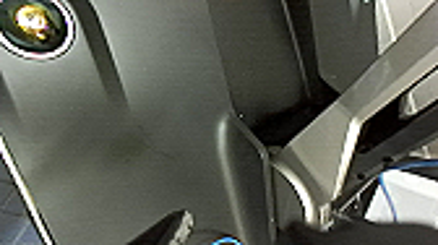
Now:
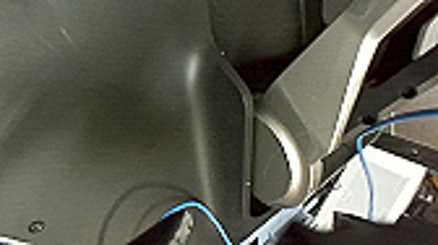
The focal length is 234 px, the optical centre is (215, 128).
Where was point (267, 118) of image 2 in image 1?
[282, 169]
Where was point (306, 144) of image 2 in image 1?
[313, 185]
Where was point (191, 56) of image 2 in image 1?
[219, 126]
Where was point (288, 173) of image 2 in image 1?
[302, 209]
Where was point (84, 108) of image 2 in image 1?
[151, 173]
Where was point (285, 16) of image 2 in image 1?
[288, 77]
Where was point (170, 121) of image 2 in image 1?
[207, 174]
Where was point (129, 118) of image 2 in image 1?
[179, 177]
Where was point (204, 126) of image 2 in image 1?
[233, 175]
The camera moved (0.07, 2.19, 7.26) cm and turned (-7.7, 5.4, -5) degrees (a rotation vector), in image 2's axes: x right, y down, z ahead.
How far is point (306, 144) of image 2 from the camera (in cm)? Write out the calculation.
In image 1: (313, 185)
Lens distortion: small
Without the rotation = (313, 185) rotated by (7.7, -5.4, 5) degrees = (282, 158)
Parallax in x = 282 − 306 = -24 px
Pixels from centre = 282 − 215 = 67 px
Depth = (focal length × move right − pixels from centre × move ahead) / parallax = (234 × 0.07 − 67 × 7.26) / (-24) = (16.38 − 486.42) / (-24) = -470.04 / (-24) = 19.6 cm
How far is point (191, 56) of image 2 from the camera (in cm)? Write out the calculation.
In image 1: (219, 126)
Lens distortion: small
Without the rotation = (219, 126) rotated by (7.7, -5.4, 5) degrees = (198, 94)
Parallax in y = 94 − 56 = 38 px
Pixels from centre = 94 − 128 = -34 px
Depth = (focal length × move down − pixels from centre × move ahead) / parallax = (234 × 2.19 − (-34) × 7.26) / 38 = (512.46 − (-246.84)) / 38 = 759.3 / 38 = 20.0 cm
